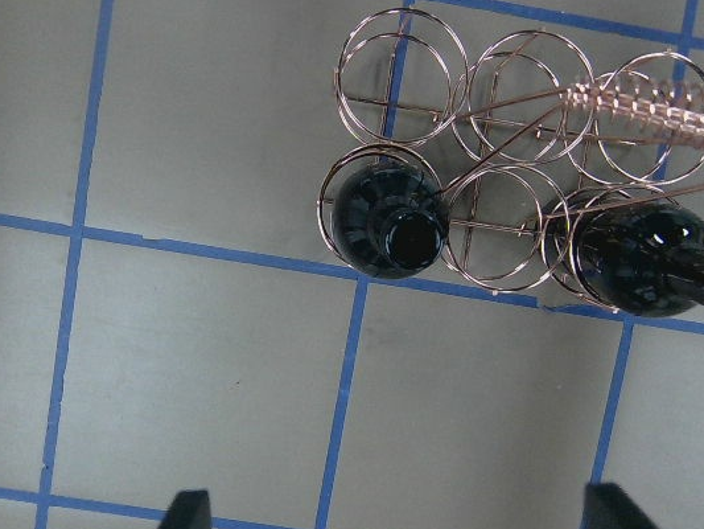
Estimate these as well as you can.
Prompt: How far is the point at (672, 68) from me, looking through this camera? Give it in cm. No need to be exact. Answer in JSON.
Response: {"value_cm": 51}

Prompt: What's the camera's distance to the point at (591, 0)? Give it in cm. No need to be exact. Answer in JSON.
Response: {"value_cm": 51}

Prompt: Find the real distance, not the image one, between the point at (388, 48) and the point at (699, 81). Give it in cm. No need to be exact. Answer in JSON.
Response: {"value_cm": 26}

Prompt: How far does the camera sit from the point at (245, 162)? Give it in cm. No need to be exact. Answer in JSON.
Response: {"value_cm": 51}

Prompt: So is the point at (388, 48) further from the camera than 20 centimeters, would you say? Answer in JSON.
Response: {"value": true}

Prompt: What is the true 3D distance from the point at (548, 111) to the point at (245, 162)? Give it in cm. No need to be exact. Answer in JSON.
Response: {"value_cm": 26}

